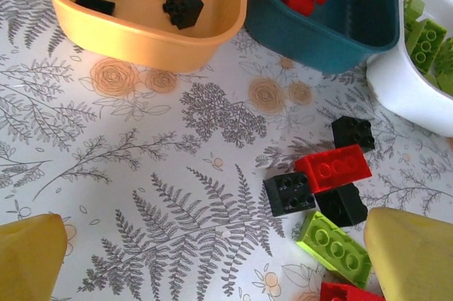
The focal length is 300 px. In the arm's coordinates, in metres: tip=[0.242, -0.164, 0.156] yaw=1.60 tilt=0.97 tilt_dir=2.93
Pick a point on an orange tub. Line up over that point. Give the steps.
Orange tub: at (140, 35)
Spot straight below the gripper: (148, 252)
Error right in the image ≈ -0.026 m
Error up in the image ≈ 0.139 m
Image right, in the arm's axes = (cos(yaw), sin(yaw)) = (cos(1.60), sin(1.60)) = (-0.029, 1.000)
Image up, in the arm's axes = (-sin(yaw), cos(yaw)) = (-1.000, -0.029)
Move = error right × image right + error up × image up = -0.026 × (-0.029, 1.000) + 0.139 × (-1.000, -0.029) = (-0.138, -0.030) m
Target = tip + move = (0.242, -0.164) + (-0.138, -0.030) = (0.104, -0.194) m
Distance to move = √((-0.138)² + (-0.030)²) = 0.141 m
Lined up already (within 0.02 m)? 0.141 ≥ 0.02, so no
